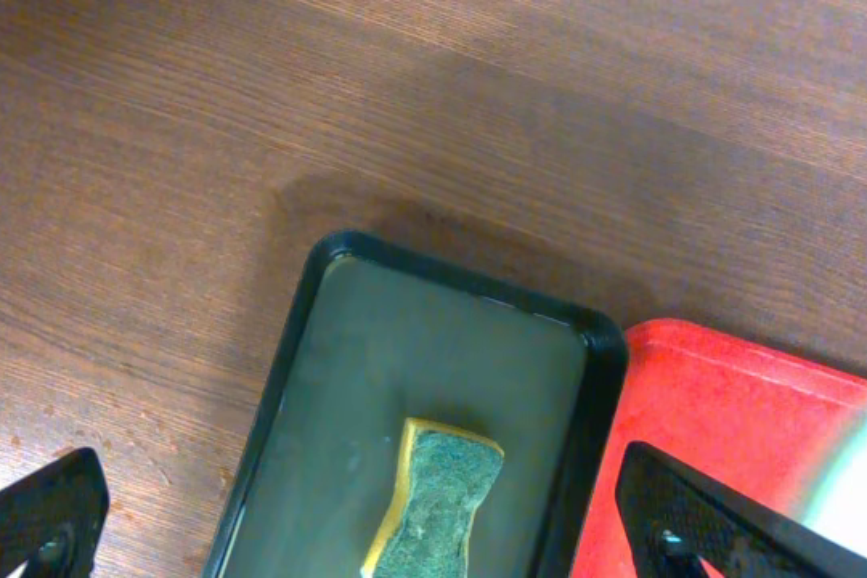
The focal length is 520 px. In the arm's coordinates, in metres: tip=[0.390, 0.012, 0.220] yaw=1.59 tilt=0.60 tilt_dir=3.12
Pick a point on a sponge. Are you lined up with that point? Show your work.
Sponge: at (451, 459)
Spot straight below the gripper: (351, 398)
Offset right in the image ≈ 0.057 m
Offset up in the image ≈ -0.032 m
Image right, in the arm's axes = (cos(yaw), sin(yaw)) = (cos(1.59), sin(1.59)) = (-0.019, 1.000)
Image up, in the arm's axes = (-sin(yaw), cos(yaw)) = (-1.000, -0.019)
Move = offset right · image right + offset up · image up = 0.057 · (-0.019, 1.000) + (-0.032) · (-1.000, -0.019) = (0.031, 0.058) m
New position = tip + move = (0.390, 0.012) + (0.031, 0.058) = (0.421, 0.070) m
Distance to move = √(0.031² + 0.058²) = 0.066 m
Lined up (within 0.02 m)? 0.066 ≥ 0.02, so no
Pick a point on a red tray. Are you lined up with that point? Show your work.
Red tray: at (747, 410)
Spot straight below the gripper: (351, 398)
Offset right in the image ≈ 0.254 m
Offset up in the image ≈ -0.006 m
Image right, in the arm's axes = (cos(yaw), sin(yaw)) = (cos(1.59), sin(1.59)) = (-0.019, 1.000)
Image up, in the arm's axes = (-sin(yaw), cos(yaw)) = (-1.000, -0.019)
Move = offset right · image right + offset up · image up = 0.254 · (-0.019, 1.000) + (-0.006) · (-1.000, -0.019) = (0.001, 0.254) m
New position = tip + move = (0.390, 0.012) + (0.001, 0.254) = (0.391, 0.266) m
Distance to move = √(0.001² + 0.254²) = 0.254 m
Lined up (within 0.02 m)? 0.254 ≥ 0.02, so no
